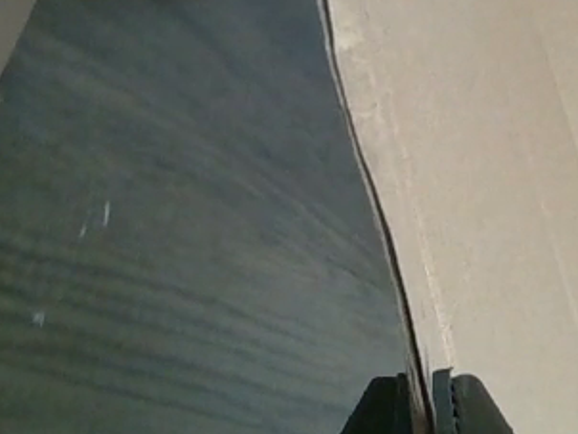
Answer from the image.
[request] the depth at the spot at (46, 77)? Tell me briefly.
[reply] 38.7 centimetres from the camera.
[request] Based on this photo, what's the distance between the spot at (213, 174) and the spot at (43, 85)? Tell me briefly.
[reply] They're about 11.9 centimetres apart.
[request] Next, the distance between the spot at (316, 389) and the spot at (200, 33). Tell me briefly.
[reply] Roughly 24.3 centimetres.
[request] The spot at (316, 389) further away than the spot at (44, 255)? Reply YES or NO.
[reply] YES
[request] Please report the distance between the lens and the spot at (200, 33). Tell me briefly.
[reply] Somewhere near 48.2 centimetres.
